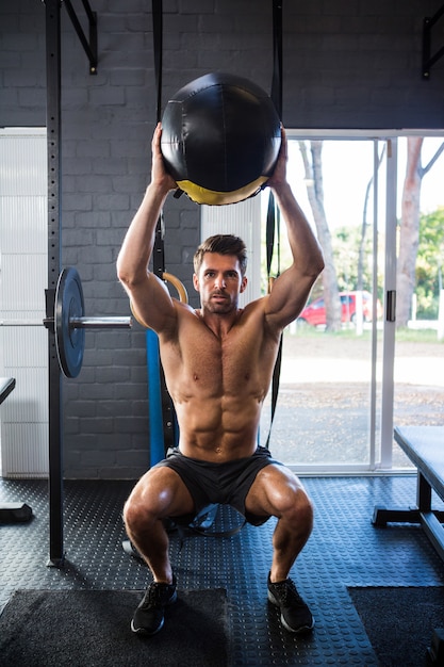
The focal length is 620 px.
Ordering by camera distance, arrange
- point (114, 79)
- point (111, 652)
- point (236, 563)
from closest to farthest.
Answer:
point (111, 652) < point (236, 563) < point (114, 79)

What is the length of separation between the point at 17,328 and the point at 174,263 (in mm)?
1003

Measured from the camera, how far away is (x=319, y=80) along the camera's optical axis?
3561mm

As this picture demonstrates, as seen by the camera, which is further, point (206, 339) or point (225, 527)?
point (225, 527)

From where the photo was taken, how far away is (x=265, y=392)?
7.86 ft

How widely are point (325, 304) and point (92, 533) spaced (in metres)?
1.97

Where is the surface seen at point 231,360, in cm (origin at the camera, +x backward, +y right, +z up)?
(-229, 4, -10)

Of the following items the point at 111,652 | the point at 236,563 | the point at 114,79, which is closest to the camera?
the point at 111,652

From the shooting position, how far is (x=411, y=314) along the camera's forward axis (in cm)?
384

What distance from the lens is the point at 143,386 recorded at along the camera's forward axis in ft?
12.1

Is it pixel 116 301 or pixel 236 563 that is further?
pixel 116 301

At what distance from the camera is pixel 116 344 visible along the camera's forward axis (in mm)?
3678

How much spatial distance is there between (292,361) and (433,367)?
4.10 feet

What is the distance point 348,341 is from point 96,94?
219 cm

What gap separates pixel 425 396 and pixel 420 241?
1.71m

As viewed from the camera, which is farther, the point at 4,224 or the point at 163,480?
the point at 4,224

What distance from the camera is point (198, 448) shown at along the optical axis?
2.33m

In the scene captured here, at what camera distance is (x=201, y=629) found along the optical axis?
6.96 ft

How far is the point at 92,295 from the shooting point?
3646 mm

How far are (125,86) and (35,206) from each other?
853 mm

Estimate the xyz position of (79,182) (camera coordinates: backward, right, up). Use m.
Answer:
(-3.59, -0.82, 0.87)

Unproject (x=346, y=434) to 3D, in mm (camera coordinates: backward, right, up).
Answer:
(-4461, 894, -722)

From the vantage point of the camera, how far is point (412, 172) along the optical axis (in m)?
3.72
